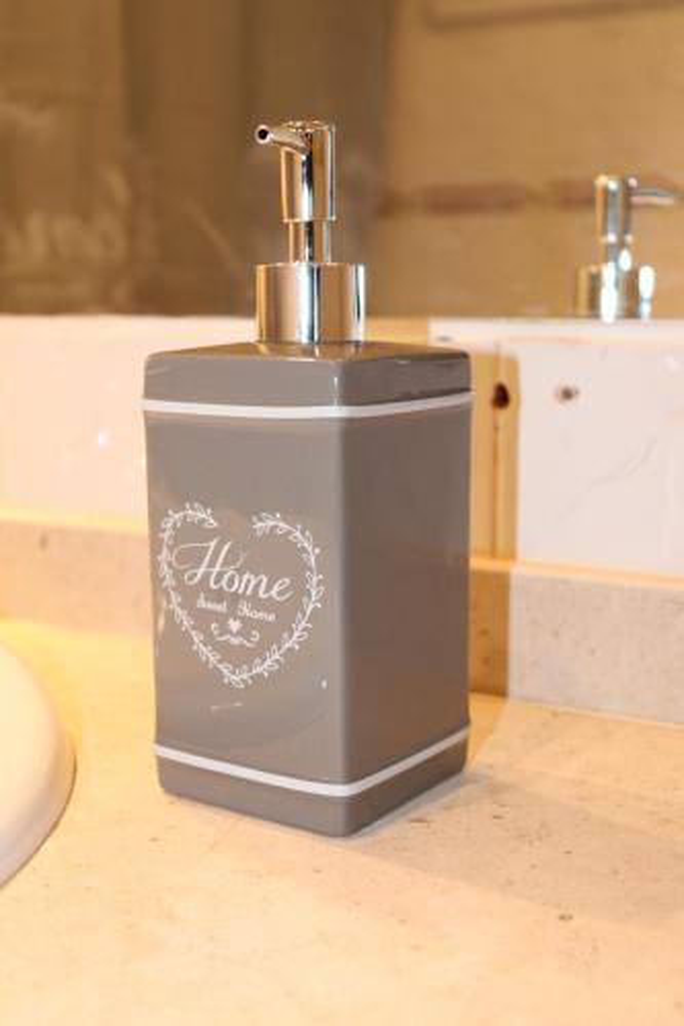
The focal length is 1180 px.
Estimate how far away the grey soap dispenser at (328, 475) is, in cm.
43.8
